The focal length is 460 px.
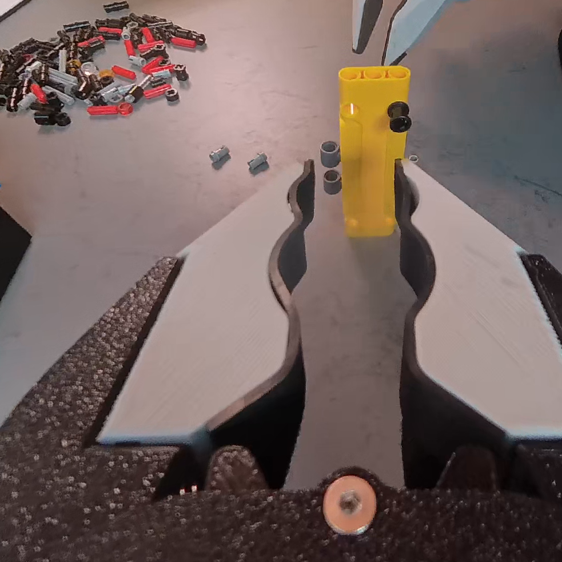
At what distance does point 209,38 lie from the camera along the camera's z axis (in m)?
0.30

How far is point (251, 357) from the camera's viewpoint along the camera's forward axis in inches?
3.09

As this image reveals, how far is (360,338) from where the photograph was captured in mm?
191

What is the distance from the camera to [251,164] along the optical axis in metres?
0.24

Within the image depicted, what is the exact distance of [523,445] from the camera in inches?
2.43

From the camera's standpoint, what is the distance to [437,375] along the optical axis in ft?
0.23

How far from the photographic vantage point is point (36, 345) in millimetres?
212

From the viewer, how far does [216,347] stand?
0.266 feet

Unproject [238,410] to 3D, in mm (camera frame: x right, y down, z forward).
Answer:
(-5, 18, 71)

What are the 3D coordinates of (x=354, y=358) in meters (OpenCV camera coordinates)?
(0.032, 0.030, 0.188)

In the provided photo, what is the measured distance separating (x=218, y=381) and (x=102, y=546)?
0.02m

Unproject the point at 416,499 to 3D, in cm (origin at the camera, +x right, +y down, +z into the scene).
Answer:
(1.7, 2.5, 5.6)

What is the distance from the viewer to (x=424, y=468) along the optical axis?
16.5 centimetres
